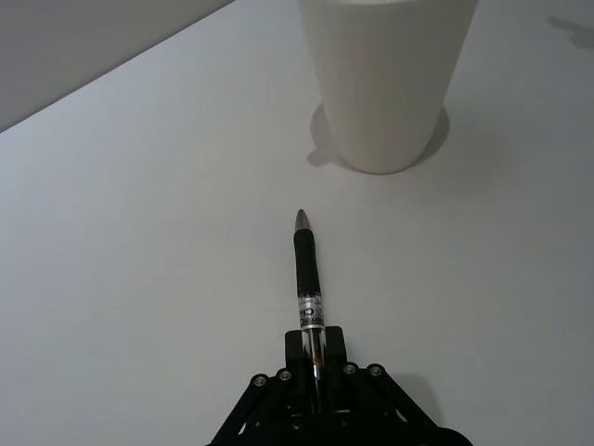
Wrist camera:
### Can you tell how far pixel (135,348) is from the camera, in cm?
~19.5 centimeters

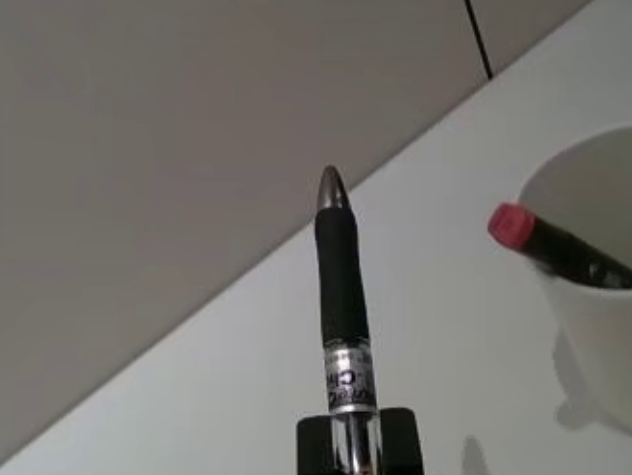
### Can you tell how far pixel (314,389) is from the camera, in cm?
~38.2 centimeters

